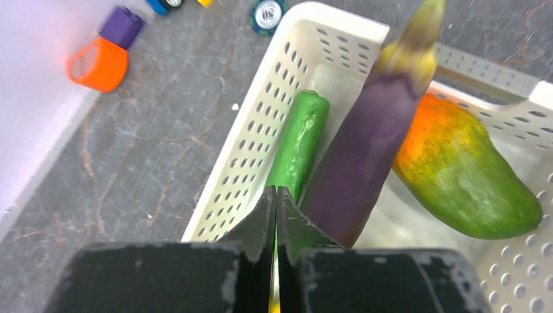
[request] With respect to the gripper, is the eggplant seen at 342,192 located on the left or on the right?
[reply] right
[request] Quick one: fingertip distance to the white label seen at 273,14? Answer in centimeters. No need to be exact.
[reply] 19 centimeters
